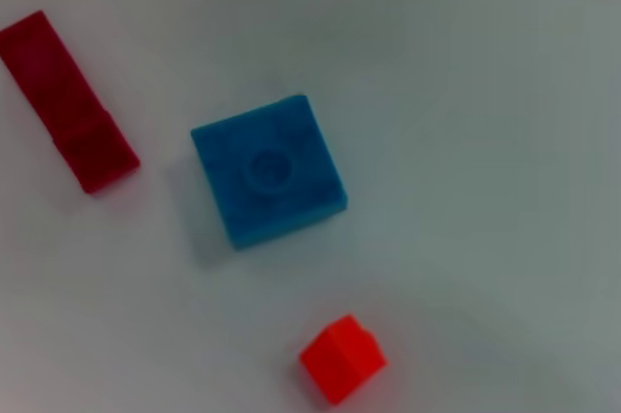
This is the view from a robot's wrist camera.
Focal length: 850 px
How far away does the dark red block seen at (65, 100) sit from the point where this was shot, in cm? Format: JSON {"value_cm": 22.6}
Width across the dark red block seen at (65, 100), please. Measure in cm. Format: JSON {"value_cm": 1.5}
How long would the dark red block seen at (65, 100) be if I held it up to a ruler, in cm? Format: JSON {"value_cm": 5.1}
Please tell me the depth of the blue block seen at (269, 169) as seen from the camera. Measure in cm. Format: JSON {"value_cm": 22.2}
